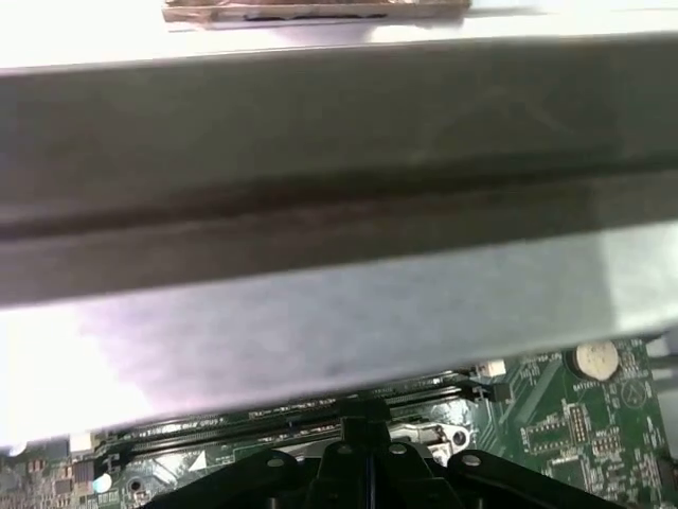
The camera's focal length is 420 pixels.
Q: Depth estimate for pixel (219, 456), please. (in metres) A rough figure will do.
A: 0.16 metres
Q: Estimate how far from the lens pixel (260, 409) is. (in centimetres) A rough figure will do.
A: 16 centimetres
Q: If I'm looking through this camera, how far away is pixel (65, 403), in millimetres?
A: 138 millimetres
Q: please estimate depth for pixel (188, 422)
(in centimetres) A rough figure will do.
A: 16 centimetres
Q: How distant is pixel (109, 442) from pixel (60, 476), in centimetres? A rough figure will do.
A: 3 centimetres
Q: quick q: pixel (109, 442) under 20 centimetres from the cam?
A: yes
